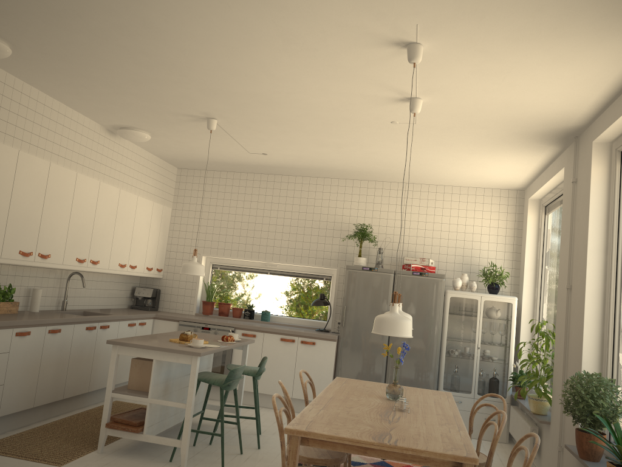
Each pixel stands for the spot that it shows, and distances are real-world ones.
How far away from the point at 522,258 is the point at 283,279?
2992mm

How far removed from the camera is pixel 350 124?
4742mm

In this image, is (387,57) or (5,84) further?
(5,84)

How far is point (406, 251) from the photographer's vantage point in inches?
266

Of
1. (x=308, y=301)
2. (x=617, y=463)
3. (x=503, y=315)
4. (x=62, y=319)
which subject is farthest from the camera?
(x=308, y=301)

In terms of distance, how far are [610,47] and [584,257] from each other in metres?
1.67

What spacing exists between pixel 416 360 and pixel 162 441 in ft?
9.97

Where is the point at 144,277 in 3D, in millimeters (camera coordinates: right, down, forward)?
(-2279, 656, 7362)

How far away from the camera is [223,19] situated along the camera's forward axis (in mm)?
3092

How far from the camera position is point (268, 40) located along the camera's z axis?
3.29 m

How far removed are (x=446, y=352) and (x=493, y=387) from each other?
0.61 metres

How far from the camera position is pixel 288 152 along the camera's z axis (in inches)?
234

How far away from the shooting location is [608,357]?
378cm

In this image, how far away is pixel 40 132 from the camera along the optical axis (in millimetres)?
4780

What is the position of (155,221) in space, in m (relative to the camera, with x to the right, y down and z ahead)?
(-2.01, -0.10, 6.96)

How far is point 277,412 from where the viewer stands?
2836 millimetres

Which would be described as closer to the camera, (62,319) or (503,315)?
(62,319)

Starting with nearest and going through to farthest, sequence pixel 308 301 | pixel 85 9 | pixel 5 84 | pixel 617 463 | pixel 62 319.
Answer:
pixel 617 463 < pixel 85 9 < pixel 5 84 < pixel 62 319 < pixel 308 301

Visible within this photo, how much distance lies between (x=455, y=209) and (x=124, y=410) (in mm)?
4417

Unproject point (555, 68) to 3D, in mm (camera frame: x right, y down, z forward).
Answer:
(1478, -973, 3255)

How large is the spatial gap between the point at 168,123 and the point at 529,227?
420 cm

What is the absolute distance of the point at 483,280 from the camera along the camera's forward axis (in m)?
6.25
